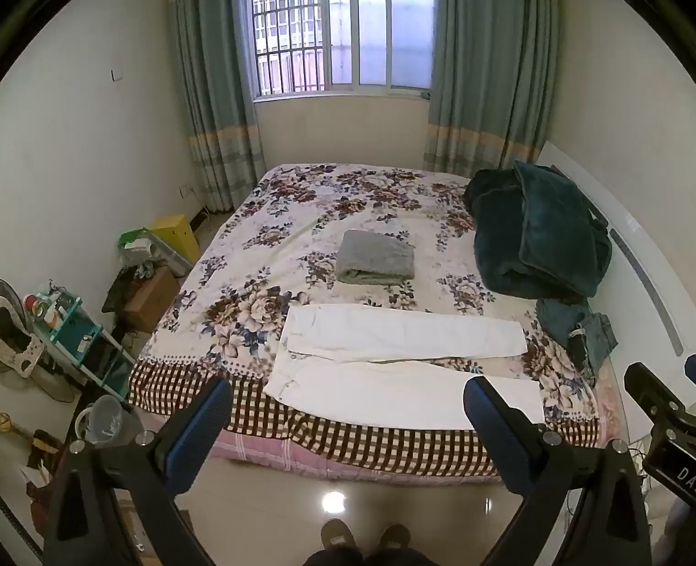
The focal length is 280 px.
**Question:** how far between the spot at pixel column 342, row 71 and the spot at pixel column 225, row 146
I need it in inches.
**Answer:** 41.5 in

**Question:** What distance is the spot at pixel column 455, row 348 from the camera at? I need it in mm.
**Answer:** 842 mm

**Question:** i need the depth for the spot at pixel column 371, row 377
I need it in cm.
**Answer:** 77.4 cm

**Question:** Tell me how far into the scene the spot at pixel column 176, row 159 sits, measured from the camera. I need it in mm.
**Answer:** 1782 mm

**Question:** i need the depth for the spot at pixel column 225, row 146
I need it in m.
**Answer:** 1.858 m

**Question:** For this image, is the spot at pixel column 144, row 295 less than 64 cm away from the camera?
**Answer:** Nope

